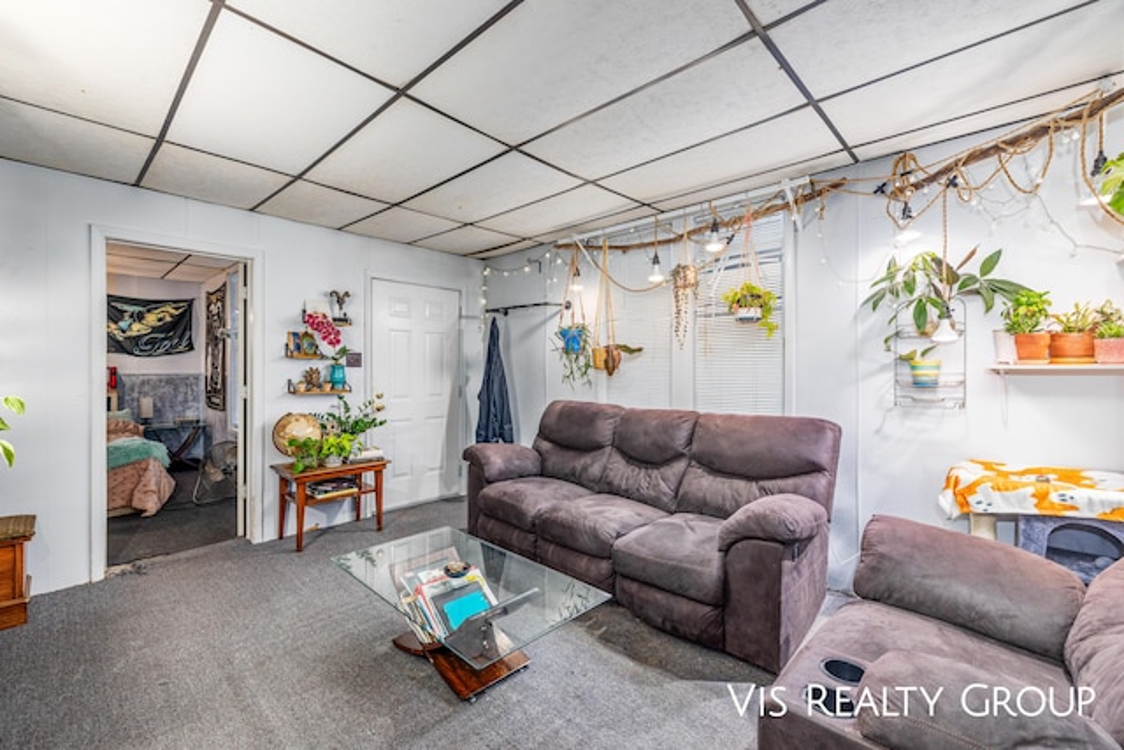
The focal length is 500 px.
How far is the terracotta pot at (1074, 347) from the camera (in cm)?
210.0
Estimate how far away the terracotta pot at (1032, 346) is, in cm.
217.3
